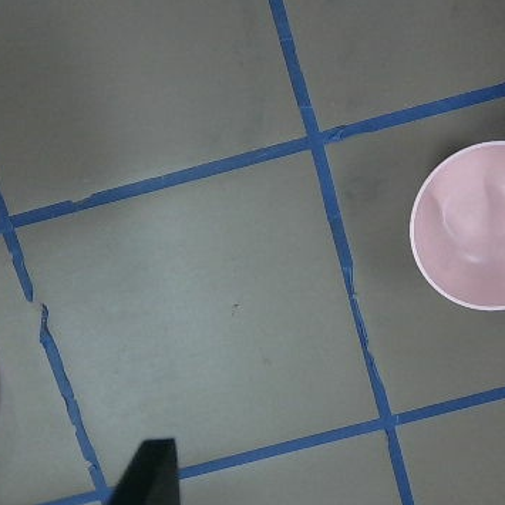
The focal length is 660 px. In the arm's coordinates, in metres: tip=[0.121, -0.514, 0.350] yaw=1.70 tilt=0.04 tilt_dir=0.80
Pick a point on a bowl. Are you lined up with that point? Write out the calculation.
Bowl: pixel (495, 231)
Spot straight below the gripper: (334, 226)
Offset right in the picture: about 0.123 m
Offset up in the picture: about -0.006 m
Picture right, in the arm's axes = (cos(yaw), sin(yaw)) = (cos(1.70), sin(1.70)) = (-0.129, 0.992)
Picture up, in the arm's axes = (-sin(yaw), cos(yaw)) = (-0.992, -0.129)
Move = offset right * picture right + offset up * picture up = 0.123 * (-0.129, 0.992) + (-0.006) * (-0.992, -0.129) = (-0.010, 0.123) m
New position = tip + move = (0.121, -0.514) + (-0.010, 0.123) = (0.111, -0.391) m
Distance to move = sqrt((-0.010)^2 + 0.123^2) = 0.123 m
Lined up (within 0.02 m)? 0.123 >= 0.02, so no
